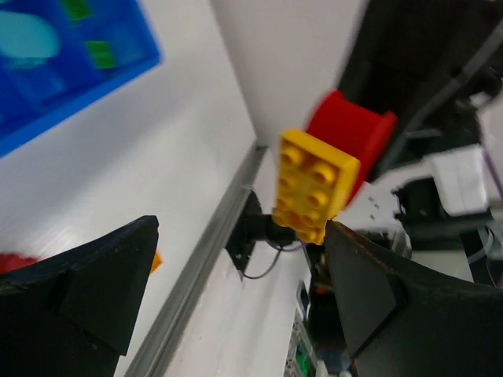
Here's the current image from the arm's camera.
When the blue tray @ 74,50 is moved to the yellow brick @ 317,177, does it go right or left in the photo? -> right
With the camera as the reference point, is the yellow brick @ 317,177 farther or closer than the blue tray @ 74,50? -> closer
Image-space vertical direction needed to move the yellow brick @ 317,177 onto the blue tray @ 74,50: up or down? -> up
